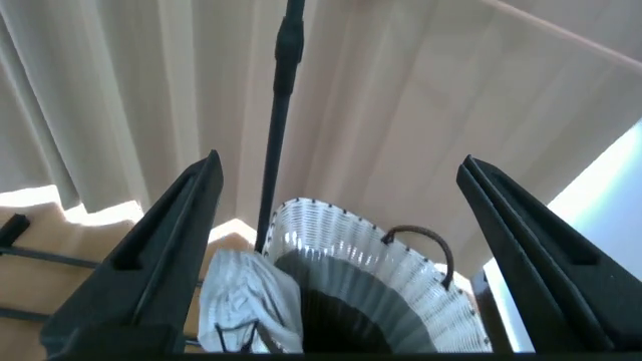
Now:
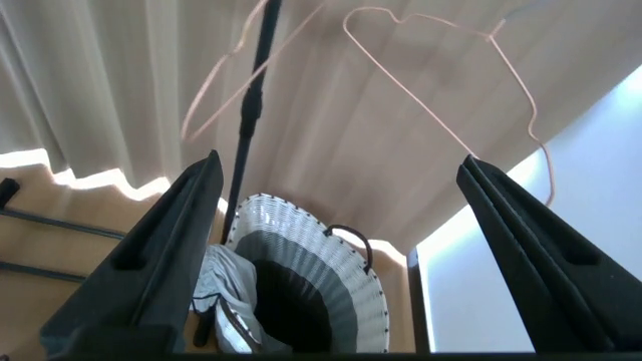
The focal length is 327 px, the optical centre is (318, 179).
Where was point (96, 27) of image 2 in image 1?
[107, 21]
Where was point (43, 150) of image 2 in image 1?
[54, 187]
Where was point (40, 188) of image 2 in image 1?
[51, 227]
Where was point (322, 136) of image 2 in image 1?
[362, 136]
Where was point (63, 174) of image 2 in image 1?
[75, 210]
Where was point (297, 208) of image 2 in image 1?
[345, 212]
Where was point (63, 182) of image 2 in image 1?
[75, 219]
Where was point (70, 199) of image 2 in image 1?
[82, 236]
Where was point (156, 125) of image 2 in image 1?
[176, 140]
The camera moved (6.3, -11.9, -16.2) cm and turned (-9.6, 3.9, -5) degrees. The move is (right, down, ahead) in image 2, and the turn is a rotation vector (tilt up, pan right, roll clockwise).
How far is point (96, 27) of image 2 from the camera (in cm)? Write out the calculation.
Match in image 1: (107, 21)
Lens distortion: small
Corrected for the turn = (107, 21) rotated by (9.6, -3.9, 5) degrees = (67, -87)
Disparity in y = -87 - 27 = -114 px
Pixels from centre = -87 - 179 = -266 px
Depth = (focal length * move down - pixels from centre * move ahead) / disparity = (327 * (-11.9) - (-266) * (-16.2)) / (-114) = (-3891.3 - 4309.2) / (-114) = -8200.5 / (-114) = 71.9 cm
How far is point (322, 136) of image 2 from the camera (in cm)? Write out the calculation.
Match in image 1: (362, 136)
Lens distortion: small
Corrected for the turn = (362, 136) rotated by (9.6, -3.9, 5) degrees = (347, 82)
Disparity in y = 82 - 136 = -54 px
Pixels from centre = 82 - 179 = -97 px
Depth = (focal length * move down - pixels from centre * move ahead) / disparity = (327 * (-11.9) - (-97) * (-16.2)) / (-54) = (-3891.3 - 1571.4) / (-54) = -5462.7 / (-54) = 101.2 cm
